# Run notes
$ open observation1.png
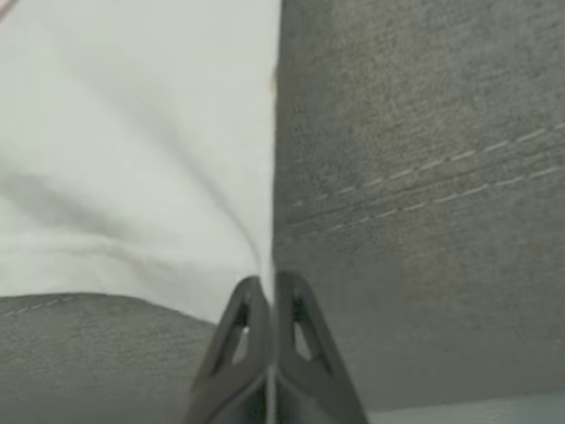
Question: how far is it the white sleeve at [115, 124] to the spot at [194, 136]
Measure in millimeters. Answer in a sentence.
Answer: They're about 20mm apart.

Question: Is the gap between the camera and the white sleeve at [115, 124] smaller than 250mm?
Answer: yep

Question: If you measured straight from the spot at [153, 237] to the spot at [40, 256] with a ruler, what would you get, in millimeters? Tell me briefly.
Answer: Around 36mm, point to point.

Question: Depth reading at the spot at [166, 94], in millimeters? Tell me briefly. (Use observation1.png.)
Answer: About 119mm from the camera.

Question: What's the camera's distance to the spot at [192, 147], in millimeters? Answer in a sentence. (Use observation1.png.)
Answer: The depth is 115mm.

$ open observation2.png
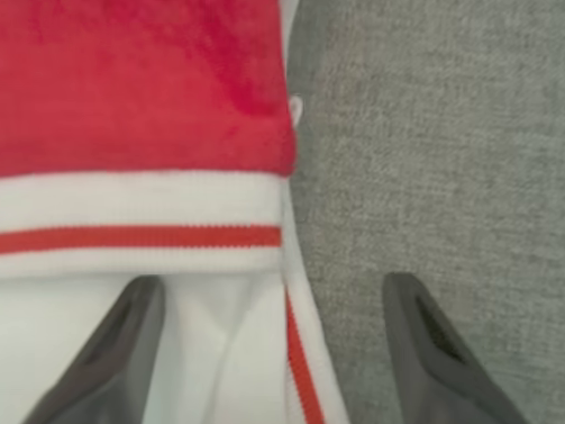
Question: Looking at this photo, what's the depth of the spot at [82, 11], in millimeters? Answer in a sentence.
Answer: The camera is 97mm from the spot at [82, 11].

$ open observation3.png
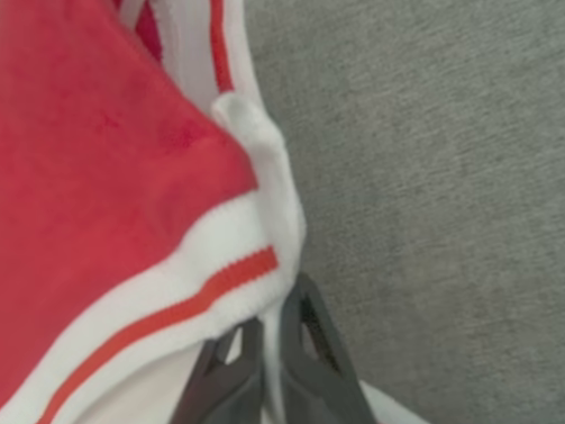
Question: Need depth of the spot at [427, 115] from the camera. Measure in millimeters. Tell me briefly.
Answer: Somewhere near 121mm.

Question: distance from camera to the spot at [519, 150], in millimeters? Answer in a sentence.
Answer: I'd estimate 116mm.

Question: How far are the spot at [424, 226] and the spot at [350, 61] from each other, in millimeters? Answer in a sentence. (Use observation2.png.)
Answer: That's roughly 36mm.

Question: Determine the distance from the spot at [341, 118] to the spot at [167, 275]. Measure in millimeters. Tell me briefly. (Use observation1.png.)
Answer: Looks like 50mm.

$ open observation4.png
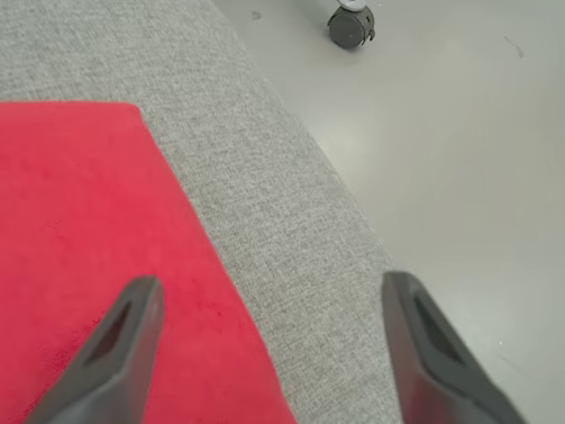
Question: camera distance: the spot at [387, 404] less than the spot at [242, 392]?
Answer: nope

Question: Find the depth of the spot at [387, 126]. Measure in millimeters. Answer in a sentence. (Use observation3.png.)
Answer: That's 123mm.

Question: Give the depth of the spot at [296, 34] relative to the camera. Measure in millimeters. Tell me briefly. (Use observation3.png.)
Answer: About 130mm from the camera.

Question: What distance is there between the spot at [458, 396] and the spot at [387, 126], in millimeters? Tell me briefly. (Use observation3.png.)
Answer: Approximately 59mm.

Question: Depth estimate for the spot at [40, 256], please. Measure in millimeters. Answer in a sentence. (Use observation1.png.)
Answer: The spot at [40, 256] sits about 134mm away.

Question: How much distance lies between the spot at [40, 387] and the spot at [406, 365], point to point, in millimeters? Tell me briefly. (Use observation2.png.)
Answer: approx 66mm

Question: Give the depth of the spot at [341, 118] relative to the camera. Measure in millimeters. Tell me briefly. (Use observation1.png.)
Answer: 119mm from the camera.

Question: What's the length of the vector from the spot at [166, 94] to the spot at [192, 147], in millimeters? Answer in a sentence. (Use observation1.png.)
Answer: My estimate is 14mm.

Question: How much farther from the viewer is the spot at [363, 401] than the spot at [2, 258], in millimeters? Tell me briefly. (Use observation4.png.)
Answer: Approximately 29mm.

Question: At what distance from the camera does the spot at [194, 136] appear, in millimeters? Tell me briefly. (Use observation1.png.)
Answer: 115mm from the camera.

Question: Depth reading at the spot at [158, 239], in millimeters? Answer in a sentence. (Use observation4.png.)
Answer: The camera is 152mm from the spot at [158, 239].

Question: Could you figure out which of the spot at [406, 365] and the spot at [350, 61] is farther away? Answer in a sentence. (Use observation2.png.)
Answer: The more distant is the spot at [350, 61].

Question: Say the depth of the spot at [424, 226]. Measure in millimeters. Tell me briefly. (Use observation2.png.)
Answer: Roughly 108mm.

